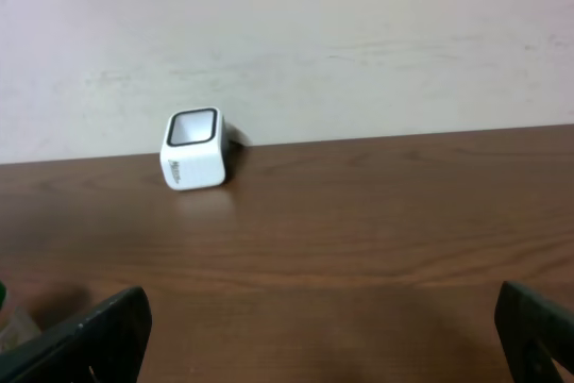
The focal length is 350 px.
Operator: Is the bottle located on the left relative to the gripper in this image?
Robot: Yes
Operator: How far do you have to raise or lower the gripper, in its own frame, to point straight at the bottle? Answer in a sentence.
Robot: Measured in the wrist cam image, the bottle's vertical distance from the end effector's aim line is 13.1 centimetres down.
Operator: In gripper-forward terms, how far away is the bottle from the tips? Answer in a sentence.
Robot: Along the tool axis, the bottle sits beyond the tool tip by 11.7 centimetres.
